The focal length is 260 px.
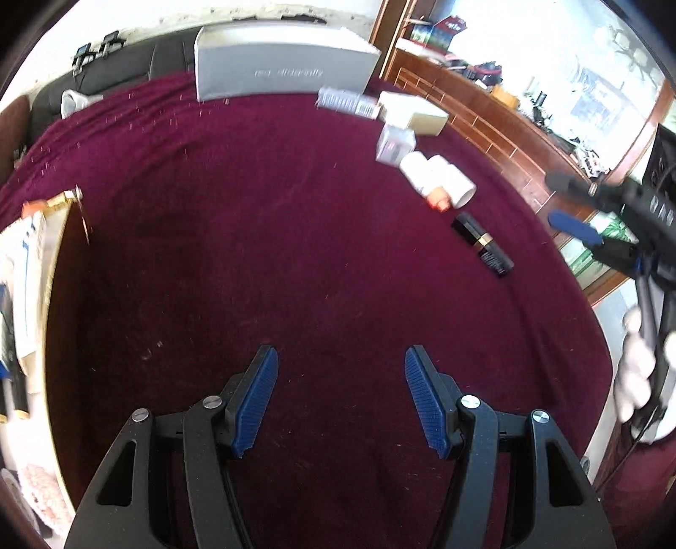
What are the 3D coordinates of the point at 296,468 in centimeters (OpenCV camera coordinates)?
(-2.2, 9.5, 10.8)

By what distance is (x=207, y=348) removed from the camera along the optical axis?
0.427 feet

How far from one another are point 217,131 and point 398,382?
313 mm

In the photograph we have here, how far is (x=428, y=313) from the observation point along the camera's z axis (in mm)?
176

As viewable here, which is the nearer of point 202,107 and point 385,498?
point 385,498

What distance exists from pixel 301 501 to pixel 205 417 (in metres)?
0.082

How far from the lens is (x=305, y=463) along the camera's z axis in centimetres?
11.1

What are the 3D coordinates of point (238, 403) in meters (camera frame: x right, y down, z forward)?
(-0.033, 0.038, 0.074)

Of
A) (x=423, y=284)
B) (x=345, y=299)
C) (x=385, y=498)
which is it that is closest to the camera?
(x=385, y=498)

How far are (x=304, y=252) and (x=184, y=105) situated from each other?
0.335m

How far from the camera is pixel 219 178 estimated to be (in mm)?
199

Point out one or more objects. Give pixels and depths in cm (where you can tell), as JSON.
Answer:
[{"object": "dark maroon cloth", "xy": [262, 237], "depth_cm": 17.8}, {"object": "black sofa", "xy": [127, 72]}]

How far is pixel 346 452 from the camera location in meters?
0.118

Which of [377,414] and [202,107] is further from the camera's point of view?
[202,107]

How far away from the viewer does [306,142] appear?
0.258m

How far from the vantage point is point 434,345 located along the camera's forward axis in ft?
0.540

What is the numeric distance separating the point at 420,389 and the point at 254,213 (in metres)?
0.166

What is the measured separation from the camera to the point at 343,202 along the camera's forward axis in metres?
0.216
